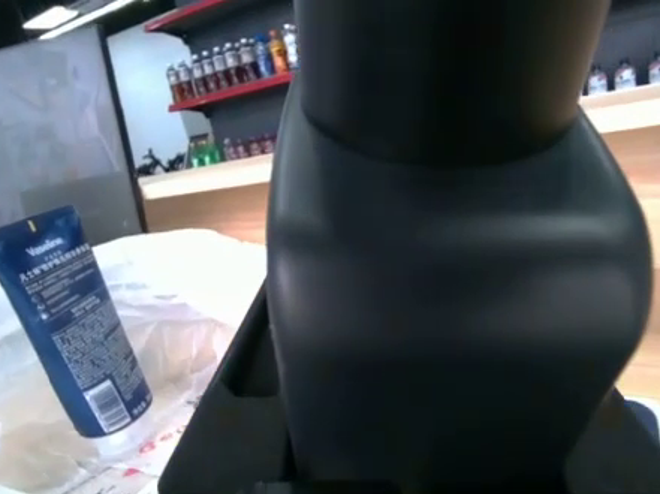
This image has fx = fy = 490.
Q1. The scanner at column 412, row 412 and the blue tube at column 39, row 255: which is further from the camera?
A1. blue tube

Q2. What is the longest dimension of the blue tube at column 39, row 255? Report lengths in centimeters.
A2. 16.4

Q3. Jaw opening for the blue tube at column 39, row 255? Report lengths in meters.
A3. 0.064

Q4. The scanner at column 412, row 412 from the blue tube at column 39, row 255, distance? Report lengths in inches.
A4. 14.2

